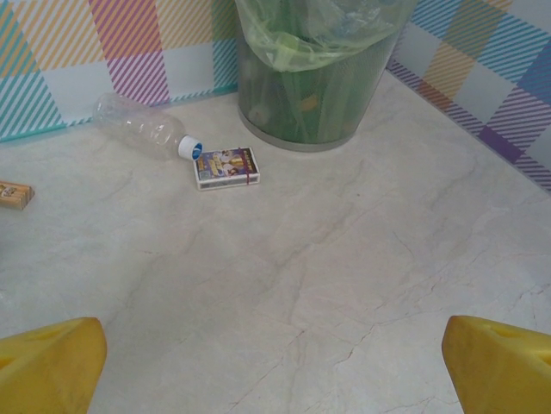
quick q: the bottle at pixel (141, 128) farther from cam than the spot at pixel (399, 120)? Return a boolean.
False
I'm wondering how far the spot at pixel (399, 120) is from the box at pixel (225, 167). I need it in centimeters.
35.5 centimeters.
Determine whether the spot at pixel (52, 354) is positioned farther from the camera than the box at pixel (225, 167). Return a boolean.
False
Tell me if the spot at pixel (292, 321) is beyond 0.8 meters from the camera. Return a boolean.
False
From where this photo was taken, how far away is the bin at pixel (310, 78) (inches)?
16.9 inches.
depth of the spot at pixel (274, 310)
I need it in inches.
14.7 inches.
